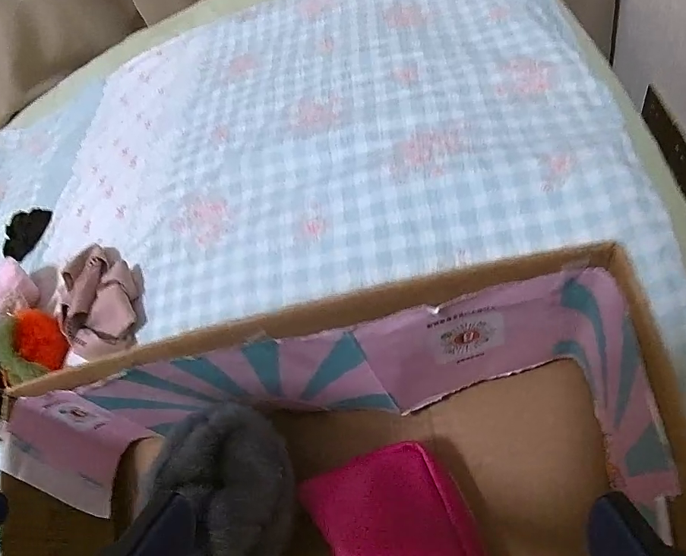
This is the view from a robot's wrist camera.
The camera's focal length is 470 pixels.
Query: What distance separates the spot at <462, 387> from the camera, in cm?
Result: about 20.7 centimeters
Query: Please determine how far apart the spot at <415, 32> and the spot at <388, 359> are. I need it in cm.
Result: about 32.0 centimeters
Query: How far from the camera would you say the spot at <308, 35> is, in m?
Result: about 0.421 meters
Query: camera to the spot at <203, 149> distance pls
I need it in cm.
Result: about 38.1 centimeters
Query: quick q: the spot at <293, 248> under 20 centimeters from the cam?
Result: nope
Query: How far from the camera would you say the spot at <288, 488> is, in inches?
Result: about 7.3 inches
